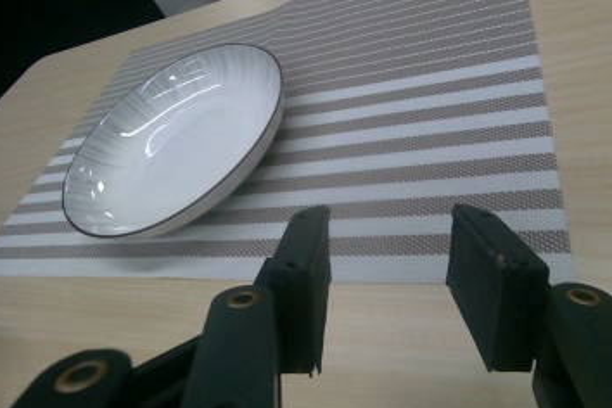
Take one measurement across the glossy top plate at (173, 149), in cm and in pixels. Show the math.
True size: about 17.8 cm
Edges: (69, 221), (279, 72)
Size in the image = sqrt((279 - 69)^2 + (221 - 72)^2) = 257 px
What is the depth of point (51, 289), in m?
0.268
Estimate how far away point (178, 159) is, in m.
0.304
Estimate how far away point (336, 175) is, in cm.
23.8
